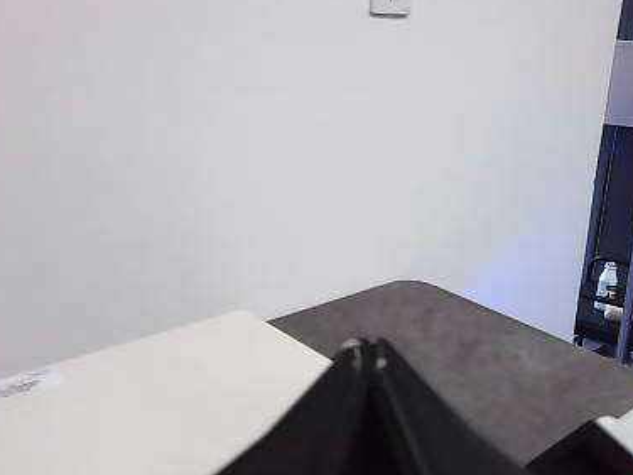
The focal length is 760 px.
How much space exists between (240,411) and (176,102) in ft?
1.605

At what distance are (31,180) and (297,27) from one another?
404 millimetres

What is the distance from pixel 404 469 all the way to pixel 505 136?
1.450m

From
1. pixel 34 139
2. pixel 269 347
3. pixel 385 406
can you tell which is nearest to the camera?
pixel 385 406

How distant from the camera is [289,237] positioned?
1.165m

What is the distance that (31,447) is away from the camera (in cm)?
52.5

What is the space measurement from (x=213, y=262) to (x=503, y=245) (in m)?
0.751

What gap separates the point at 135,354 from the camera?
2.135ft

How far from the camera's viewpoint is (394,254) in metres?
1.353

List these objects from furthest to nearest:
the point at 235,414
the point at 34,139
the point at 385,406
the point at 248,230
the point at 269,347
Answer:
the point at 248,230
the point at 34,139
the point at 269,347
the point at 235,414
the point at 385,406

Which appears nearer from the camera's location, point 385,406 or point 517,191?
point 385,406

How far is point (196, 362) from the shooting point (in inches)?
25.33

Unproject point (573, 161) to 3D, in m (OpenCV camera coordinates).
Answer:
(0.578, -0.171, 1.690)

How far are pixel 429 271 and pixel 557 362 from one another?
0.381m

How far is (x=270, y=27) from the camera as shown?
100.8 cm

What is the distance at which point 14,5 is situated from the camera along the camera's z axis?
0.789m

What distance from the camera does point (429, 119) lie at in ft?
4.261

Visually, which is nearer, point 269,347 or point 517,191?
point 269,347

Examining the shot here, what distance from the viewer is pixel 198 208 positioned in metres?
1.027

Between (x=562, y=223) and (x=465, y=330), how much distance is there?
26.51 inches

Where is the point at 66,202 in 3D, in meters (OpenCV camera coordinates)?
(-0.283, -0.041, 0.897)

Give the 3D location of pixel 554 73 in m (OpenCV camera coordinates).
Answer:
(0.485, -0.334, 1.525)

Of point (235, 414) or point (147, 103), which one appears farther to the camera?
point (147, 103)
